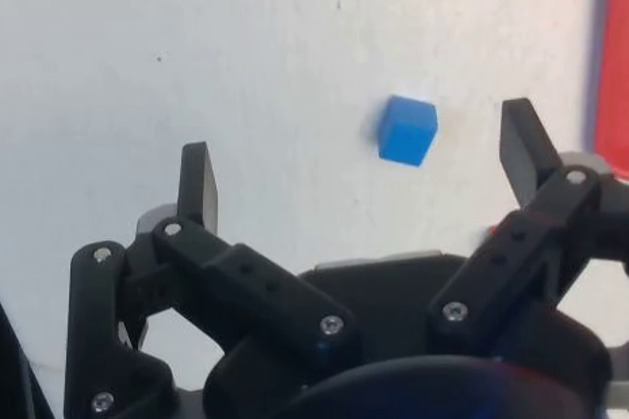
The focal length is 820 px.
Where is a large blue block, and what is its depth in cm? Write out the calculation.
Location: (407, 123)
Edge pixels: (399, 160), (413, 100)
Size in the image = √((413 - 399)² + (160 - 100)²) = 62 px
True size ≈ 3.9 cm
Depth = focal length · true size / size in the image = 820 · 3.9 / 62 = 51.6 cm
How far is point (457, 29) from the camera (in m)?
0.488
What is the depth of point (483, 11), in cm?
47.9
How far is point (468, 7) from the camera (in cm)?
47.8
